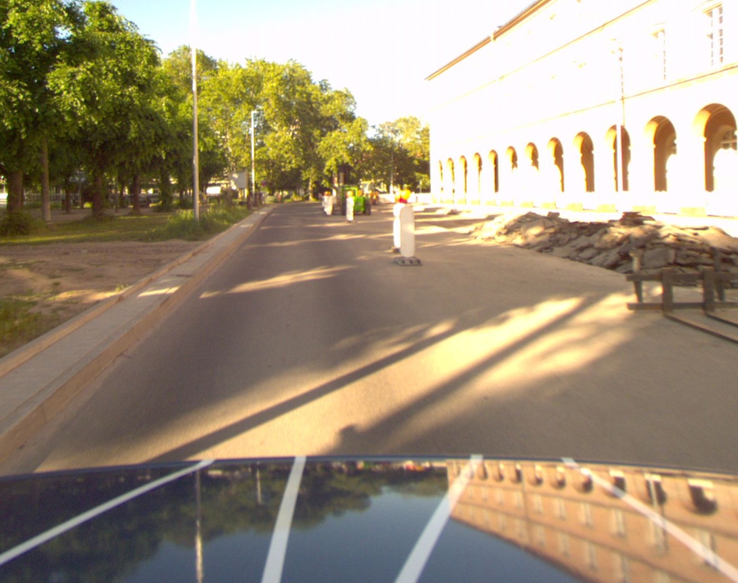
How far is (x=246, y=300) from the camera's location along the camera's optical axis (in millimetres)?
8100

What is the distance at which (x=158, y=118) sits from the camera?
2224cm

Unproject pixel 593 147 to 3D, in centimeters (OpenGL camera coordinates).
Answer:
(1446, 954, -3526)

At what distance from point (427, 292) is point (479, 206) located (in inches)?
1428

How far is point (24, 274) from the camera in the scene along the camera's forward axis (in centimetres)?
905

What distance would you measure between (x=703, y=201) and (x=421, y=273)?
18.7m

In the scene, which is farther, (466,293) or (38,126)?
(38,126)

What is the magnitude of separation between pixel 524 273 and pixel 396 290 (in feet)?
10.4

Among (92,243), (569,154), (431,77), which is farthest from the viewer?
(431,77)

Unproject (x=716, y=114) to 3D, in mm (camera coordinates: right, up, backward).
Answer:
(15976, 8376, -25551)

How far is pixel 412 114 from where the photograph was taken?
7130cm

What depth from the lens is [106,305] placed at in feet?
22.4

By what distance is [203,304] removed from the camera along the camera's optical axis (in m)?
7.80

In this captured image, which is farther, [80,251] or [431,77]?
[431,77]

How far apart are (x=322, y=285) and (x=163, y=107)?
2288cm

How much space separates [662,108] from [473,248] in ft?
52.0

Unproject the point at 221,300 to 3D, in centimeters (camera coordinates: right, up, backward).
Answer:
(-234, -15, -804)

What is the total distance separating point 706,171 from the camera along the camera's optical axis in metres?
26.8

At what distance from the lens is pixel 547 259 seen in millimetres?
12794

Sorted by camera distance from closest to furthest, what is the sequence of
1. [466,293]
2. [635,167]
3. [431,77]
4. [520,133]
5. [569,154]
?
[466,293]
[635,167]
[569,154]
[520,133]
[431,77]

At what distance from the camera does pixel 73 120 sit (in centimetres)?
1460

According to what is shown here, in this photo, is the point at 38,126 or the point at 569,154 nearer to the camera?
the point at 38,126

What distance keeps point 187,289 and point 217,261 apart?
3.23 m
